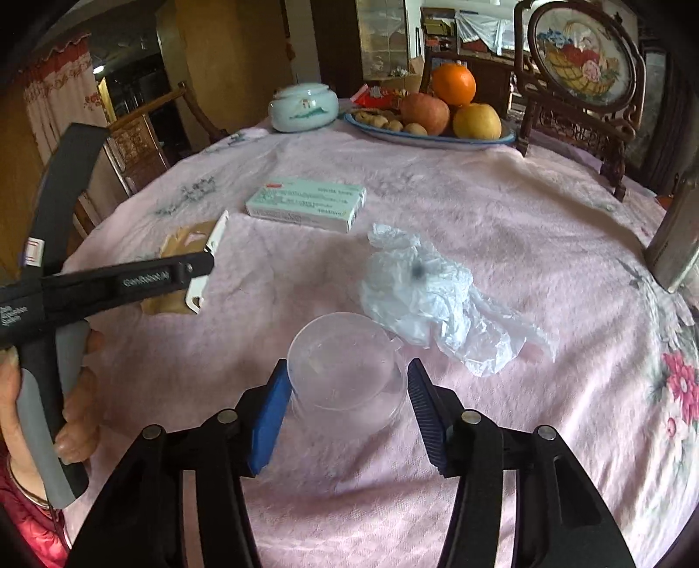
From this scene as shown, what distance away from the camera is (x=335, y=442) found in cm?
11.4

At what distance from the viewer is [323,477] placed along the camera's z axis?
0.340ft

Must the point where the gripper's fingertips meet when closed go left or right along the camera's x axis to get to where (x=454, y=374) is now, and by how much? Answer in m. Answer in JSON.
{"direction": "right", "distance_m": 0.053}

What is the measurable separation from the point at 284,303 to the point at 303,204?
9.2cm

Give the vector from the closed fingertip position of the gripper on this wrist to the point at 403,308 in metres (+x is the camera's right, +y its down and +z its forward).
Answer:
(0.025, -0.031, 0.003)

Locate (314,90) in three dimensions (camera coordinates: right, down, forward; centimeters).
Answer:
(-6.6, -37.5, 37.6)

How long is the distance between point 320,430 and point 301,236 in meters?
0.149

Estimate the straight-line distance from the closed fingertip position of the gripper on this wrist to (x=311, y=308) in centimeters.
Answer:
5.3

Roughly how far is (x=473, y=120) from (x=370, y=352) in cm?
37.5

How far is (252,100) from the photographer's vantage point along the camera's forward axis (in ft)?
5.286

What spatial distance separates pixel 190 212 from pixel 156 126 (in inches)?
132.50

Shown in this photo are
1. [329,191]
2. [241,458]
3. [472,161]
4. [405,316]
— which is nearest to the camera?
[241,458]

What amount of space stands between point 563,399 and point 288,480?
15.0 cm

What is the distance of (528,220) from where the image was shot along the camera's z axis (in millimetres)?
207

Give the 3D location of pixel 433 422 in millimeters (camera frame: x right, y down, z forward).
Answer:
(27, 41, 80)

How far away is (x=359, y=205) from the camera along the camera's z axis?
0.718 ft

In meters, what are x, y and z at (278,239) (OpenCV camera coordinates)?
(-0.060, -0.048, 0.213)

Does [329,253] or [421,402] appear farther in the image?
[329,253]

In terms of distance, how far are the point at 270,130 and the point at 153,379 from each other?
1.613ft

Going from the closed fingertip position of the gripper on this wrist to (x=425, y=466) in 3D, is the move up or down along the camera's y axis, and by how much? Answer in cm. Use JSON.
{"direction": "down", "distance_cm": 4.1}

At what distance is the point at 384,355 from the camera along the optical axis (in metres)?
0.122

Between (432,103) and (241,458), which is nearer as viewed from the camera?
(241,458)

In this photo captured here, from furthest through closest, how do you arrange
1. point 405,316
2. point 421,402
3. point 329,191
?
point 329,191 → point 405,316 → point 421,402

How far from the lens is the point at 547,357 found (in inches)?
4.98

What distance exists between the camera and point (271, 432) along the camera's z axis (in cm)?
8.2

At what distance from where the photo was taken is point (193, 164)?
0.354 meters
